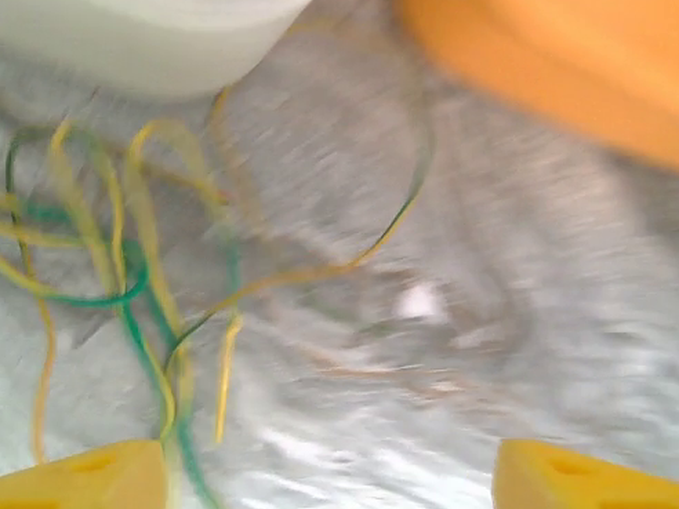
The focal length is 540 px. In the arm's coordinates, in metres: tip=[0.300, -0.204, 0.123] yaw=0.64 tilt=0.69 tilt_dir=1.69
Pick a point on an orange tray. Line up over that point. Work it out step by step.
Orange tray: at (647, 72)
Where the gripper would land: (211, 405)
Offset right in the image ≈ 0.138 m
Offset up in the image ≈ 0.118 m
Image right, in the arm's axes = (cos(yaw), sin(yaw)) = (cos(0.64), sin(0.64)) = (0.802, 0.597)
Image up, in the arm's axes = (-sin(yaw), cos(yaw)) = (-0.597, 0.802)
Move = offset right * image right + offset up * image up = 0.138 * (0.802, 0.597) + 0.118 * (-0.597, 0.802) = (0.040, 0.177) m
Goal = tip + move = (0.300, -0.204) + (0.040, 0.177) = (0.340, -0.027) m
Length of the move = sqrt(0.040^2 + 0.177^2) = 0.181 m
Lined up before the move (within 0.02 m)? 0.181 >= 0.02, so no
